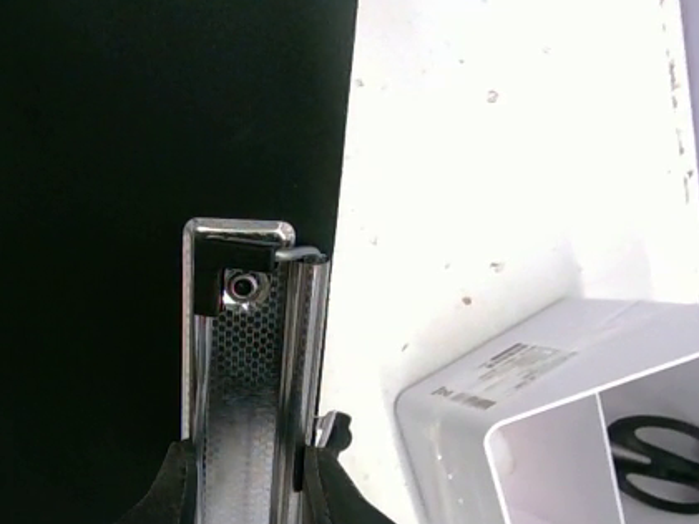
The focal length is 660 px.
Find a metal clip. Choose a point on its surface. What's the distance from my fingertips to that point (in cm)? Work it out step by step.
Where the fingertips would meet: pixel (251, 460), depth ~ 14.9 cm
Metal clip: pixel (254, 302), depth ~ 13.3 cm
Ahead = object depth - fingertip depth = 13.3 - 14.9 = -1.6 cm
Right of the fingertips ~ 0.1 cm
Down from the fingertips ~ -3.4 cm
Total distance = sqrt(ahead**2 + right**2 + down**2) = sqrt((-1.6)**2 + 0.1**2 + (-3.4)**2) = 3.8 cm
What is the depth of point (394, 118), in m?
0.32
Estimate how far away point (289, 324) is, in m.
0.13
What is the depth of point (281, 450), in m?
0.15
